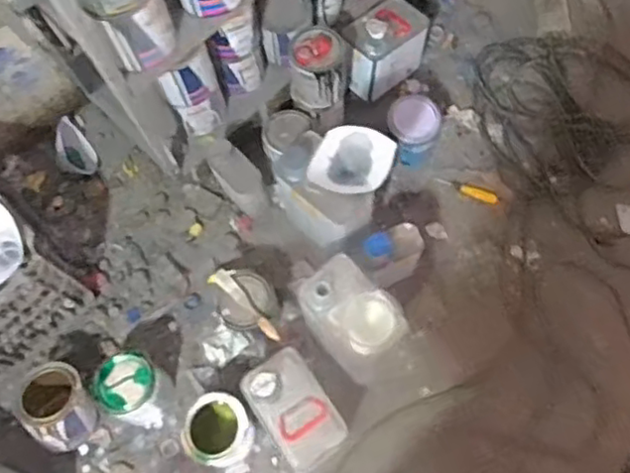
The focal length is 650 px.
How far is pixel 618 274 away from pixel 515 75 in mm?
488

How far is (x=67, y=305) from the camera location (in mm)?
1262

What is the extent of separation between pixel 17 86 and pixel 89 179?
250mm

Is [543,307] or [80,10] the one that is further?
[543,307]

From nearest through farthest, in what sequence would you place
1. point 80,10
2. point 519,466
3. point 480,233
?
point 80,10
point 519,466
point 480,233

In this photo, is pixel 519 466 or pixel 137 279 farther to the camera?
pixel 137 279

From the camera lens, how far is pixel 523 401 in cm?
125.6

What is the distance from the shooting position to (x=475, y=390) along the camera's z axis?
1.244 m

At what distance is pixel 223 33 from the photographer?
114.2cm

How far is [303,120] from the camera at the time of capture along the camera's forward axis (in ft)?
4.256

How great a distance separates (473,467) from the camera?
47.54 inches

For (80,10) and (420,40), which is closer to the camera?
(80,10)

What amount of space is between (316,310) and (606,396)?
0.610m

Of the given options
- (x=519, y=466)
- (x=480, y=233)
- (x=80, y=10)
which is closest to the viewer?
(x=80, y=10)

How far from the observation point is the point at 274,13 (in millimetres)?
1212

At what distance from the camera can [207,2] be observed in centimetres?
95.7

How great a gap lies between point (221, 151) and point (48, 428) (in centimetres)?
55.3

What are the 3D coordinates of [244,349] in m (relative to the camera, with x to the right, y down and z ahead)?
(-0.133, 0.208, 1.288)

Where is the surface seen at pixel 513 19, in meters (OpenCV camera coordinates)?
(0.478, -0.525, 1.493)

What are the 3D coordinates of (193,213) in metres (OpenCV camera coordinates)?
(-0.253, -0.054, 1.378)

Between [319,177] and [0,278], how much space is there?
555mm

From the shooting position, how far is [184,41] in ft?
3.270

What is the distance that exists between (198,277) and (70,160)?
0.375 metres
